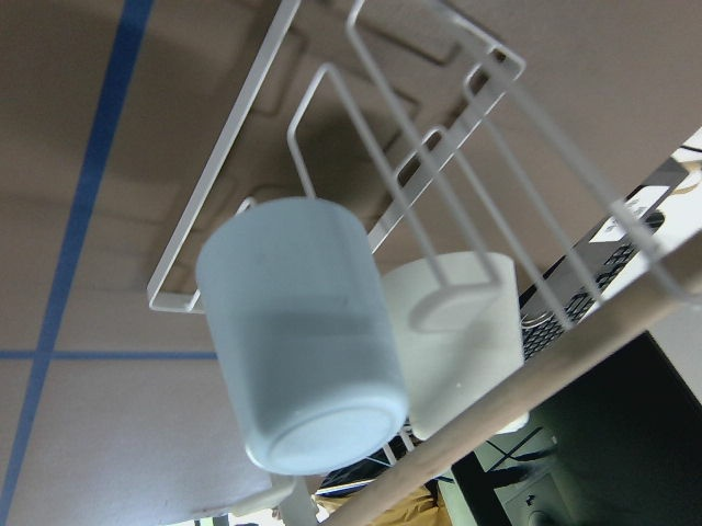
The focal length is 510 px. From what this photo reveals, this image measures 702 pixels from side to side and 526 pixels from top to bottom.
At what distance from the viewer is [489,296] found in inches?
7.14

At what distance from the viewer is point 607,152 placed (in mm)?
379

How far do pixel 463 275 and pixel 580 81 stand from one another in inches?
6.43

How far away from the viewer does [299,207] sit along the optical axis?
186mm

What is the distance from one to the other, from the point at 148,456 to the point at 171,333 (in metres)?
0.21

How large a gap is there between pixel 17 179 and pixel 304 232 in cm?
15.5

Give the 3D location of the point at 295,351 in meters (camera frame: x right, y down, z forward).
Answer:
(-0.017, 0.028, 0.156)

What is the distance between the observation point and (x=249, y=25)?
220 mm

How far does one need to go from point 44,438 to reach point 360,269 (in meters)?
0.38

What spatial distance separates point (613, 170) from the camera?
0.40 metres

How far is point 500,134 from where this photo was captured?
1.039 ft

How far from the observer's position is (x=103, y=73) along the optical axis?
0.21 metres

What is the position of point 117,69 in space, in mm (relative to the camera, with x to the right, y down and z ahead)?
(-100, -82, 216)

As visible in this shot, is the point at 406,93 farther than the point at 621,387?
No

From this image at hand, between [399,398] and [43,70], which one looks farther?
[43,70]

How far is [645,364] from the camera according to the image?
506 mm

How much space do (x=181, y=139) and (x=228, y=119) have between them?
2.6 centimetres

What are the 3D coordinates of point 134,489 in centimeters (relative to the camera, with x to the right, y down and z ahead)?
(-23.7, 24.9, 55.2)

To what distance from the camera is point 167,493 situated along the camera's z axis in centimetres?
59.2

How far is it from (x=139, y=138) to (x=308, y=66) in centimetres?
8.8

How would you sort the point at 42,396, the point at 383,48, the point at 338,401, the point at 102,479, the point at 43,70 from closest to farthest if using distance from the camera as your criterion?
1. the point at 338,401
2. the point at 43,70
3. the point at 383,48
4. the point at 42,396
5. the point at 102,479

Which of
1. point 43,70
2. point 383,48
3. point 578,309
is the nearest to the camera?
point 43,70

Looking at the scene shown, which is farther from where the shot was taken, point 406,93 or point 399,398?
point 406,93
